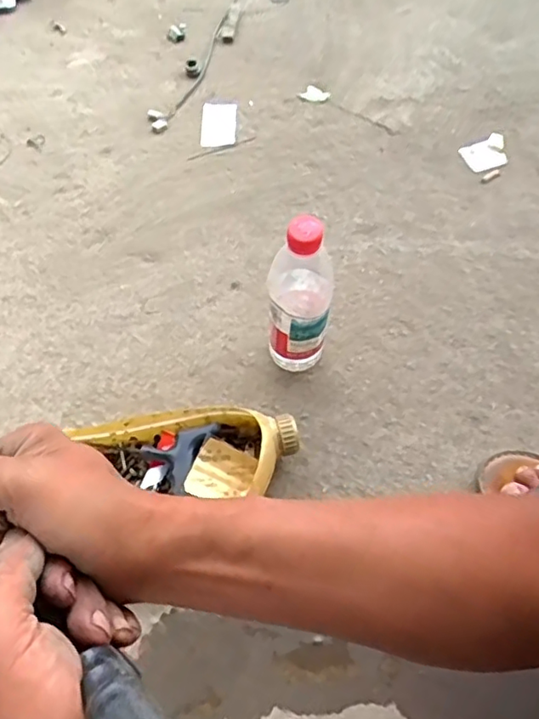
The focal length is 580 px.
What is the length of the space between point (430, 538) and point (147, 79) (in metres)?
0.76

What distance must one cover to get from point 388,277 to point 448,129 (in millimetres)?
198

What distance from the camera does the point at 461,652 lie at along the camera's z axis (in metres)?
0.31

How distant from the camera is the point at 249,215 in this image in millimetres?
750

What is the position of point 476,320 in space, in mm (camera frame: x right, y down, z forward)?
(241, -45, 673)

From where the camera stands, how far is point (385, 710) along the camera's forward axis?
0.51 meters

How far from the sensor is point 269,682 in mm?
522

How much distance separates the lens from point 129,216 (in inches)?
29.72

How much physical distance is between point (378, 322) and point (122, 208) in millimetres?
365

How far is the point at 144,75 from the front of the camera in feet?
2.73

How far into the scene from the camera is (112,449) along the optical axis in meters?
0.60

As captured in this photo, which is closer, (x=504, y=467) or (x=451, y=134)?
(x=504, y=467)

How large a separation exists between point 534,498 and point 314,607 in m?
0.14

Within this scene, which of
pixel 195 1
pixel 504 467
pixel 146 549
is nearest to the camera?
pixel 146 549

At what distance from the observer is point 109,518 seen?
0.28m

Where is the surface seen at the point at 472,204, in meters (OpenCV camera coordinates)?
(0.248, -0.190, 0.706)

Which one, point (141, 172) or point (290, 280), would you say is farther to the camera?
point (141, 172)

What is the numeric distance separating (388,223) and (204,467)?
1.249 ft

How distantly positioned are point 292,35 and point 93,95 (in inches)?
11.82

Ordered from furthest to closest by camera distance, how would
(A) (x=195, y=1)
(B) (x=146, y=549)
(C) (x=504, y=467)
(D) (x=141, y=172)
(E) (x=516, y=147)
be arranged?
(A) (x=195, y=1) → (D) (x=141, y=172) → (E) (x=516, y=147) → (C) (x=504, y=467) → (B) (x=146, y=549)

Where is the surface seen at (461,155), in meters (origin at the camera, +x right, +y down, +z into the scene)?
(0.236, -0.251, 0.710)

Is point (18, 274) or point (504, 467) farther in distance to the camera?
point (18, 274)

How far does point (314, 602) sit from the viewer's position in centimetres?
30.7
